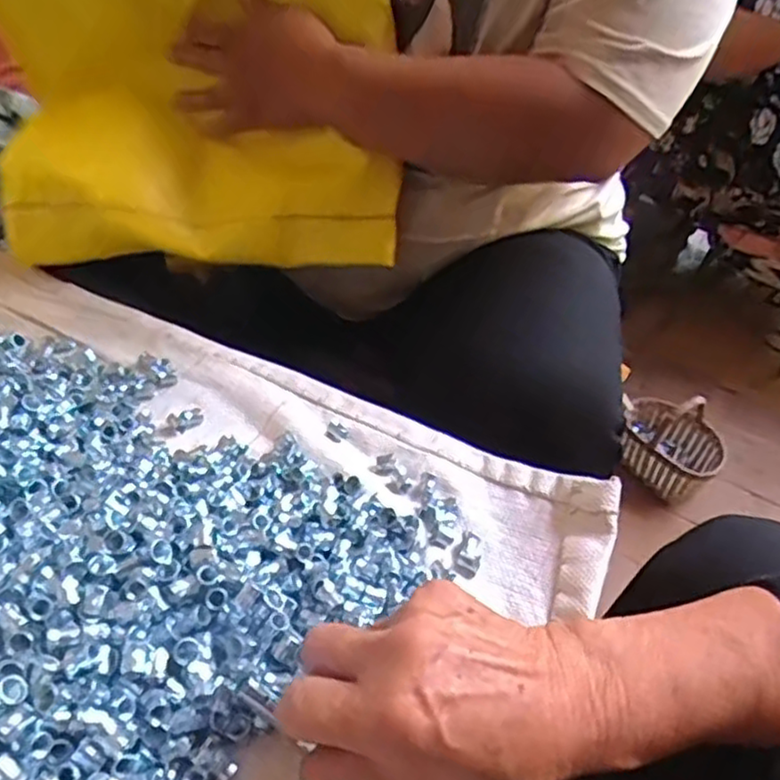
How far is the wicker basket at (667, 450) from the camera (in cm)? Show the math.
Opposite edges: (671, 402), (671, 504)
Real size ≈ 15.2 cm
Apparent size = 504 - 402 = 102 px
Focal length ≈ 700 px
Distance = focal length × real size / apparent size = 700 × 15.2 / 102 = 104.3 cm
